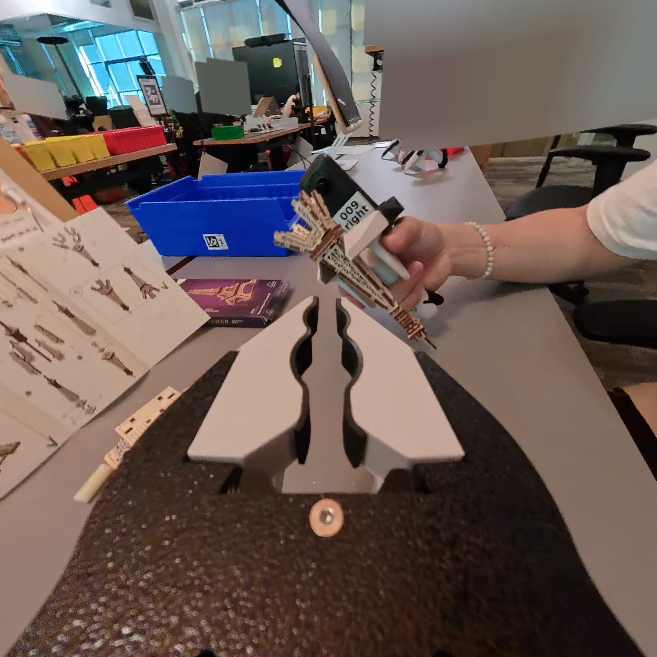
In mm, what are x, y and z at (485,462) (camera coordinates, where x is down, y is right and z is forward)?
(31, 36, 63)

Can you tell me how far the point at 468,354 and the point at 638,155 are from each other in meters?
1.043

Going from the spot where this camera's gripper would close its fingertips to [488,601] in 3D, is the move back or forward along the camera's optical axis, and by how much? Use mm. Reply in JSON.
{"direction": "back", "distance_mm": 112}

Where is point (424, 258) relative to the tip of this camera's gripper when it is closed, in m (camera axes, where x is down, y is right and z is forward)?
(-0.057, 0.098, 0.128)

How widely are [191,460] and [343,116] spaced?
3.829 feet

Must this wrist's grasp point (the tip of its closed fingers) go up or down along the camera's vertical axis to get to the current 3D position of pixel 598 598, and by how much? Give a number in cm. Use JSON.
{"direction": "down", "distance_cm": 5.8}

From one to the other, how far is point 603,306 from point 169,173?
19.858 ft

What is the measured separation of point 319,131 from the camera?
168.08 inches

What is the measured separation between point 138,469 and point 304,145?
4488mm

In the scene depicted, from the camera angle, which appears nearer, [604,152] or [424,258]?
[424,258]

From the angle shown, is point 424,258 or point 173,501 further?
point 424,258

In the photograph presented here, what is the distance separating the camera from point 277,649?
3.7cm

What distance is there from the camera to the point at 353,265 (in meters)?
0.196

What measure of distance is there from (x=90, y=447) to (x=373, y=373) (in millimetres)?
282

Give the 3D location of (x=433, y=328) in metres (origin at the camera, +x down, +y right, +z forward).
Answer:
(0.000, 0.123, 0.323)

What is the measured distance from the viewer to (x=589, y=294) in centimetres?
153.9

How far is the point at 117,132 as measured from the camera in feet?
5.182

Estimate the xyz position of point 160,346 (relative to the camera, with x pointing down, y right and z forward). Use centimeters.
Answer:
(2.0, -19.3, 31.7)

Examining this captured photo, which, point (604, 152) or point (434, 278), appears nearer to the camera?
point (434, 278)

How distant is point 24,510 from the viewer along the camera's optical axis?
204 mm

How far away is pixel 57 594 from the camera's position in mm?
46

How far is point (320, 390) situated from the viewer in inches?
10.55

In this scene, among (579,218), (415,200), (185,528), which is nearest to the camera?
(185,528)

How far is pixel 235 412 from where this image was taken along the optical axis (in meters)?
0.074

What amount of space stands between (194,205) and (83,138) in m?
1.625

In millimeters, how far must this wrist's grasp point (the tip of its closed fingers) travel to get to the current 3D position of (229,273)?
367

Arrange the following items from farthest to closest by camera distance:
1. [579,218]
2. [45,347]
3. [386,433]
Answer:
[579,218], [45,347], [386,433]
